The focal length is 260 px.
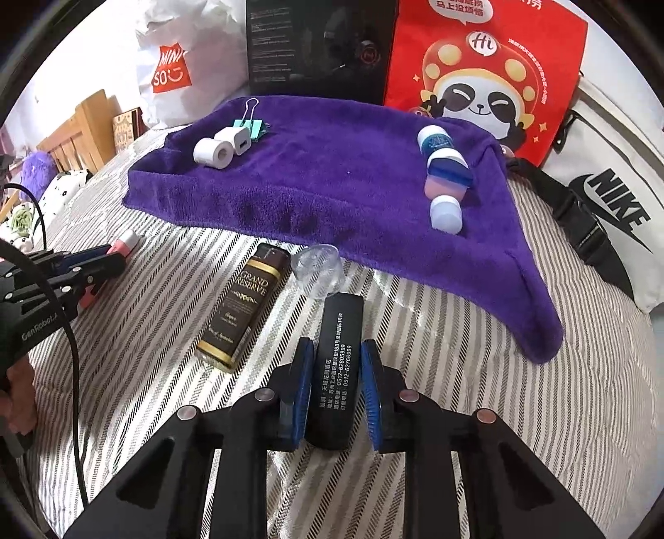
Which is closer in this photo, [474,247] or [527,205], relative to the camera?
[474,247]

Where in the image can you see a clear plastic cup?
(317,272)

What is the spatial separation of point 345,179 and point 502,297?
152 mm

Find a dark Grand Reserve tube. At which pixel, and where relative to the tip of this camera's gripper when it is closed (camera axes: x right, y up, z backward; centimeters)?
(244, 305), offset (-5.0, 2.4, 0.0)

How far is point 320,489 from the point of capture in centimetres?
8.7

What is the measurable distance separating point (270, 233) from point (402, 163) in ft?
0.499

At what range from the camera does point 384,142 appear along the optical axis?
0.249 metres

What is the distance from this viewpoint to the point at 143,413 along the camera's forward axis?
0.096 metres

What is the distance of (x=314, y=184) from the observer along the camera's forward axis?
0.198 metres

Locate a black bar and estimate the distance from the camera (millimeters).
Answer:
(338, 365), 112 millimeters

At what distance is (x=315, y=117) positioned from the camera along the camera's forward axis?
267 millimetres

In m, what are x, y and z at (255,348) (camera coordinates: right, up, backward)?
(-0.043, -0.035, -0.125)

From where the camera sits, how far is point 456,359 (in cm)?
12.5

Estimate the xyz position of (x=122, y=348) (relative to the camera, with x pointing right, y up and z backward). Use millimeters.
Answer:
(-137, -43, -116)

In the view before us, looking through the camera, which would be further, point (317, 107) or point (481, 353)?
point (317, 107)

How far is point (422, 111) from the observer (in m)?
0.249

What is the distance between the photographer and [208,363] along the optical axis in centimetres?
11.8

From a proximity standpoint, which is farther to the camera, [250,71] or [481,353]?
[250,71]

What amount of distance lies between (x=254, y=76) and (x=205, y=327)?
37.2 centimetres

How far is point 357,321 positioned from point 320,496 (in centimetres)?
8.9
